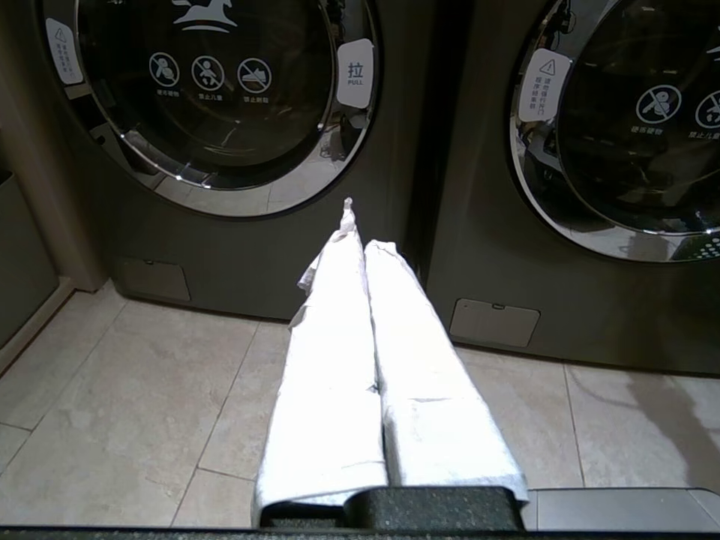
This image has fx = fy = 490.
1. How far is point (x=85, y=189) from where the picture was taken, in millimeters? Number only.
942
2. Distance of point (x=121, y=463) from the lens, in millimeters? Number only.
847
3. what is distance of point (x=124, y=221) to the camera
[millimeters] Number only.
982
4. What is the distance between the camera and point (x=230, y=97), in millimeters? Number only.
791
